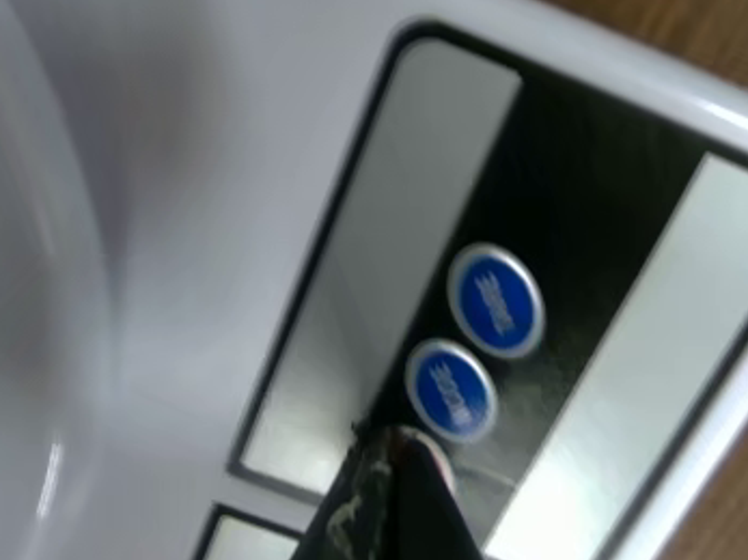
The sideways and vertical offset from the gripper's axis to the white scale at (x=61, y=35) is 40 mm left and 56 mm up.
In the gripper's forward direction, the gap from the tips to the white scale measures 14 mm.
